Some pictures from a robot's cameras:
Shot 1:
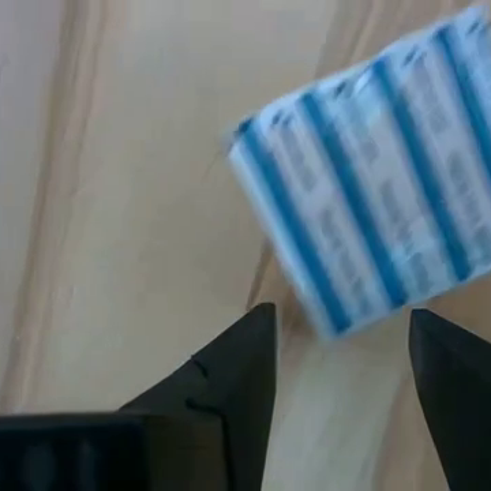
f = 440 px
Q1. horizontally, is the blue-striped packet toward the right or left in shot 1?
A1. right

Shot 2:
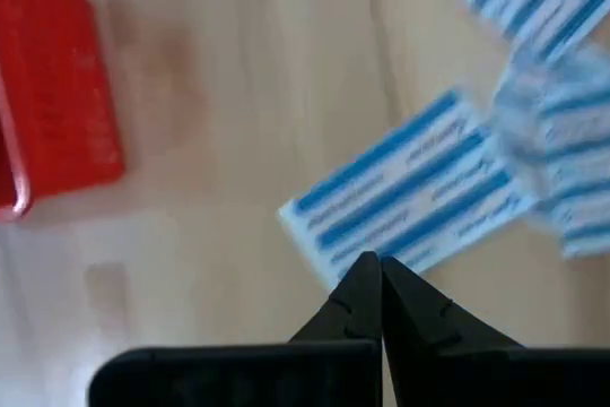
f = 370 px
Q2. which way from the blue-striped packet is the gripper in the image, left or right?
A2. left

